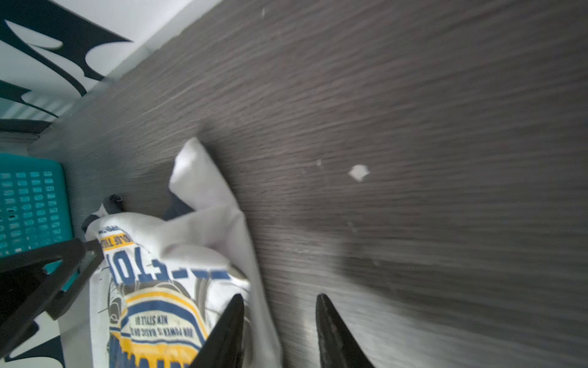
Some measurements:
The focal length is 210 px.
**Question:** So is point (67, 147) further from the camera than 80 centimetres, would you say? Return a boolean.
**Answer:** false

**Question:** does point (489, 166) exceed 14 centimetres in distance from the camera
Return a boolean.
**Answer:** false

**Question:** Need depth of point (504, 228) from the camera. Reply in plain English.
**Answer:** Measured from the camera, point (504, 228) is 7.2 centimetres away.

